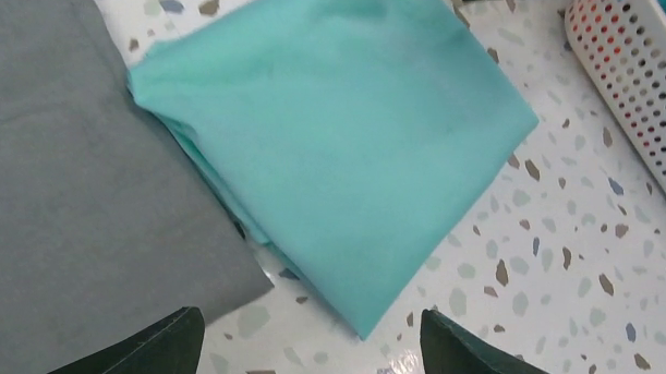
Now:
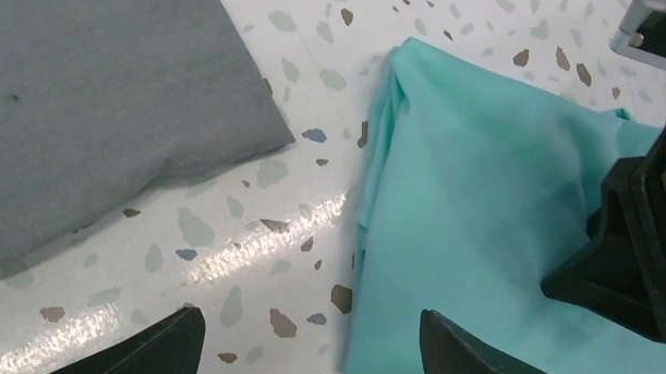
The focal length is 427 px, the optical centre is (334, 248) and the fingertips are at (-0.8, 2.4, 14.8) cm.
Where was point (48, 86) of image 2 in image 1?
[11, 276]
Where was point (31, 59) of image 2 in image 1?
out of view
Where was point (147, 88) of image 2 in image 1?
[119, 262]
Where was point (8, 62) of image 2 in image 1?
out of view
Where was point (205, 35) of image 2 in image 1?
[173, 195]
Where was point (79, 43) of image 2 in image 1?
[41, 224]
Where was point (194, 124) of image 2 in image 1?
[172, 293]
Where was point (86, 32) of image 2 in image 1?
[49, 211]
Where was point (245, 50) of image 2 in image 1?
[215, 204]
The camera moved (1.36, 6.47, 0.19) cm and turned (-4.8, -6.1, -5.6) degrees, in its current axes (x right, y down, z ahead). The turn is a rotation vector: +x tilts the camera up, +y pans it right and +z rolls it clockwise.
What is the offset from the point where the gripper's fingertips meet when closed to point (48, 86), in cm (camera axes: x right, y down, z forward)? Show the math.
Match in image 1: (11, 276)
Lens distortion: small
With the camera's turn undone = (11, 276) rotated by (4.8, 6.1, 5.6) degrees = (78, 212)
Disparity in y = 212 - 86 = 126 px
Pixels from centre = 212 - 248 = -36 px
Depth = (focal length * move down - pixels from centre * move ahead) / disparity = (427 * 6.47 - (-36) * 0.19) / 126 = (2762.69 - (-6.84)) / 126 = 2769.53 / 126 = 22.0 cm
Right of the camera ~ -15.0 cm
Down from the camera ~ -8.5 cm
Offset = (right, down, depth) - fingertips = (-15.0, -8.5, 22.0) - (-0.8, 2.4, 14.8) = (-14.2, -10.9, 7.2) cm
Between the fingers? no
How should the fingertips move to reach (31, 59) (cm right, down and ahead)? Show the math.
Match in image 1: out of view, so can't triangulate
Depth by eye ~ 21.2 cm
Right of the camera ~ -15.3 cm
Down from the camera ~ -9.6 cm
Offset = (right, down, depth) - fingertips = (-15.3, -9.6, 21.2) - (-0.8, 2.4, 14.8) = (-14.5, -12.0, 6.4) cm
Between the fingers? no
